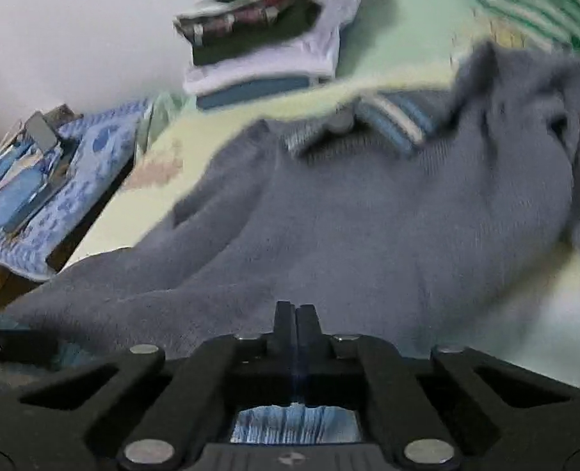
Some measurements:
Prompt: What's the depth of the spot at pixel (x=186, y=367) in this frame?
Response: It's 0.086 m away.

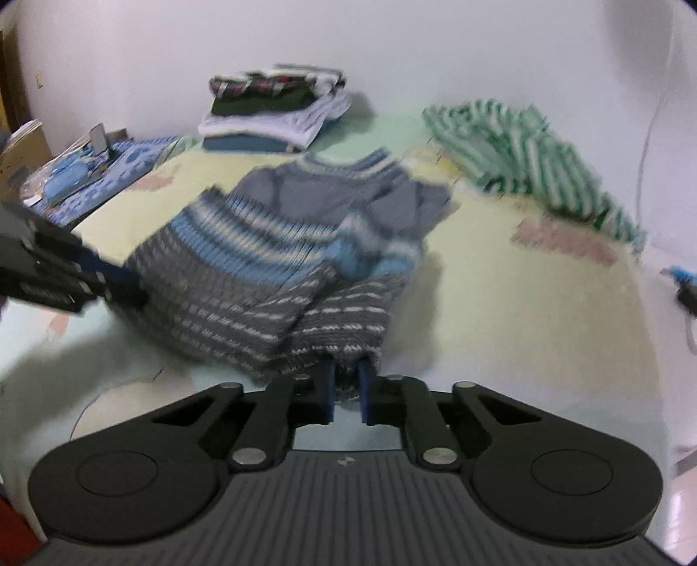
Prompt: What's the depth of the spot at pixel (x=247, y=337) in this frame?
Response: It's 0.177 m away.

